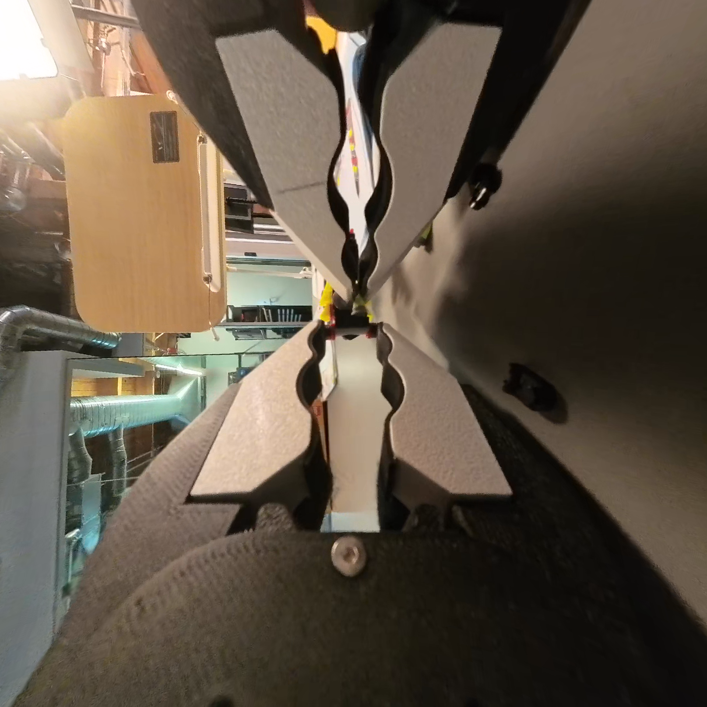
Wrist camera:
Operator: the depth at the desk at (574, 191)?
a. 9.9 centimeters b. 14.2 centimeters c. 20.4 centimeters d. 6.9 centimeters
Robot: d. 6.9 centimeters
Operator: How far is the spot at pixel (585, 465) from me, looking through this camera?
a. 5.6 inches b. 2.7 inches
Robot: b. 2.7 inches
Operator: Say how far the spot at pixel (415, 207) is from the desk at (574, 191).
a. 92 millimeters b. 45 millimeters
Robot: b. 45 millimeters
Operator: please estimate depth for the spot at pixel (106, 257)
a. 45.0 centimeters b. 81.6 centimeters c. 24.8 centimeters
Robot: a. 45.0 centimeters
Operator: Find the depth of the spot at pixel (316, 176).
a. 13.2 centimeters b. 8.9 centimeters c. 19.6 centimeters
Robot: b. 8.9 centimeters
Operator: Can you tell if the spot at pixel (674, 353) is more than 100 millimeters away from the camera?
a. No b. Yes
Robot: a. No
